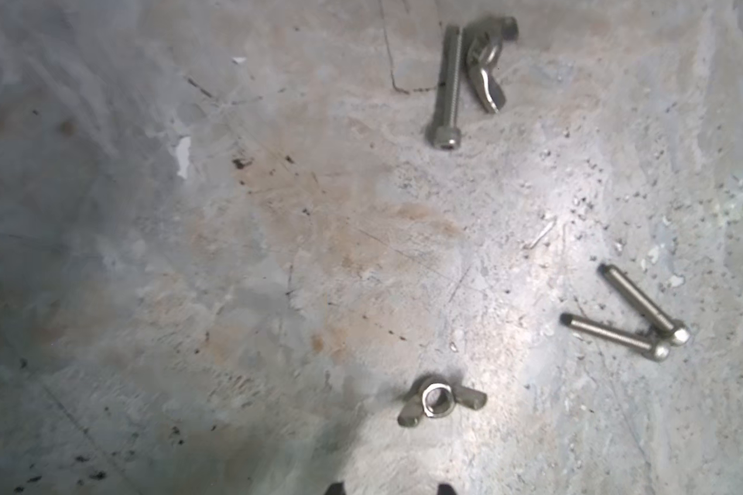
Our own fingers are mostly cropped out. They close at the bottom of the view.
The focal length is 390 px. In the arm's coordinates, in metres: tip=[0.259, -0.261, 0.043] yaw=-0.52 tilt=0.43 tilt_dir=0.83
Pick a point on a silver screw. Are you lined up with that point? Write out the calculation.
Silver screw: at (446, 136)
Where the gripper would land: (381, 421)
Gap right in the image ≈ 0.021 m
Gap up in the image ≈ 0.088 m
Image right, in the arm's axes = (cos(yaw), sin(yaw)) = (cos(-0.52), sin(-0.52)) = (0.868, -0.497)
Image up, in the arm's axes = (-sin(yaw), cos(yaw)) = (0.497, 0.868)
Move = gap right × image right + gap up × image up = 0.021 × (0.868, -0.497) + 0.088 × (0.497, 0.868) = (0.062, 0.066) m
Goal = tip + move = (0.259, -0.261) + (0.062, 0.066) = (0.321, -0.195) m
Length of the move = √(0.062² + 0.066²) = 0.091 m
Lined up (within 0.02 m)? 0.091 ≥ 0.02, so no
